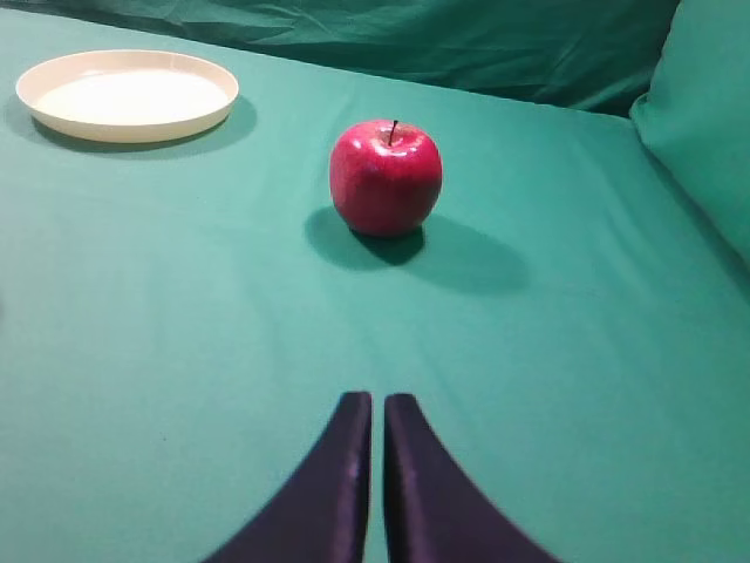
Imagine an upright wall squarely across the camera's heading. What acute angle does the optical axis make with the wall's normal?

38 degrees

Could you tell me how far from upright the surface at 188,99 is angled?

87 degrees

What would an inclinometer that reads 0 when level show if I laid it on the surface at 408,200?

86 degrees

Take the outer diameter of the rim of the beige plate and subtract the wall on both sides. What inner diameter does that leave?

7 inches

